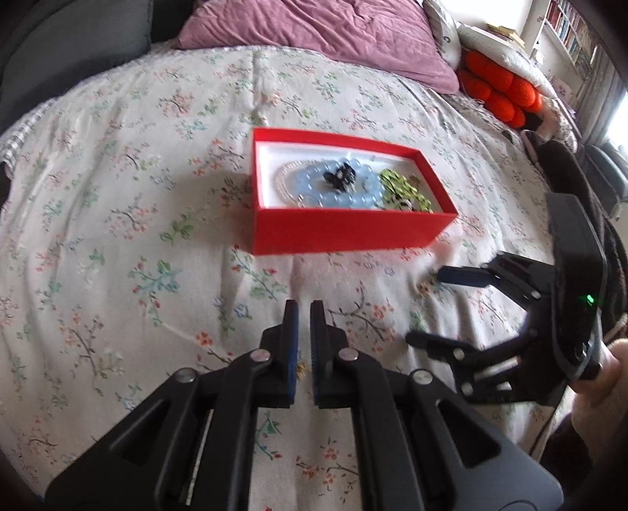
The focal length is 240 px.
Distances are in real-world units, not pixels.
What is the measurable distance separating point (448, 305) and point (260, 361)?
19.1 cm

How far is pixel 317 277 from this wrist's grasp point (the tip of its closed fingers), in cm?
5.6

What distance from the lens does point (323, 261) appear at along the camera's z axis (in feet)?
0.638

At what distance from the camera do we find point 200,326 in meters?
0.145

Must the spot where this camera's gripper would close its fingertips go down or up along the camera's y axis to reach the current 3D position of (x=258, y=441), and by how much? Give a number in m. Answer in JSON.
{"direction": "down", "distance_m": 0.086}

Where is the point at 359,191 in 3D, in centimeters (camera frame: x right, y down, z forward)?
(4.7, -4.7, 19.6)

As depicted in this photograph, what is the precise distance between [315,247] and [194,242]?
9.5 centimetres

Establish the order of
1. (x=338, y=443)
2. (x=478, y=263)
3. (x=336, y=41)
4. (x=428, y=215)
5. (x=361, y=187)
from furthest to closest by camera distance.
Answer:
(x=336, y=41) > (x=478, y=263) > (x=361, y=187) > (x=428, y=215) > (x=338, y=443)

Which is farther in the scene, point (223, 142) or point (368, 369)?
point (223, 142)

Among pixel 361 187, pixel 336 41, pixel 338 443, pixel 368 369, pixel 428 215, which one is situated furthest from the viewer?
pixel 336 41

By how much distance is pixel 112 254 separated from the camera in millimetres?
155

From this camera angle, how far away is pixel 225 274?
167 millimetres

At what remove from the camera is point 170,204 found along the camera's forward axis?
18.8 centimetres

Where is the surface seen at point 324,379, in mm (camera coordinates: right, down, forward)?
(7, 44, 72)

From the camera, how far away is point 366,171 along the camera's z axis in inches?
8.03

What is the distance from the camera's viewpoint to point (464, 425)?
0.044m

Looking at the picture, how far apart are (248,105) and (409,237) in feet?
0.849

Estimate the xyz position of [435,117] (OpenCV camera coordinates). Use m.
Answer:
(0.255, -0.251, 0.368)

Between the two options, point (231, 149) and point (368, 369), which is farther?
point (231, 149)

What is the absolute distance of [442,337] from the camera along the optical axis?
14.5 cm

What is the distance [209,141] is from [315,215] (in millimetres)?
169

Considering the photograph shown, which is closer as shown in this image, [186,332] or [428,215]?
[186,332]

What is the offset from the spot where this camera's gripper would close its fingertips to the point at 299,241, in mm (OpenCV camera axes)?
(-3, -39, 48)

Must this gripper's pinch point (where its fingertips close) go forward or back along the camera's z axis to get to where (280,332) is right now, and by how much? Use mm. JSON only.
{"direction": "back", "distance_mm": 34}

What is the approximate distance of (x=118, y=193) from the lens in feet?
0.604

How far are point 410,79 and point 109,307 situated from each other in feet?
2.596

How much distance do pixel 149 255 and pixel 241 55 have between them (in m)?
0.386
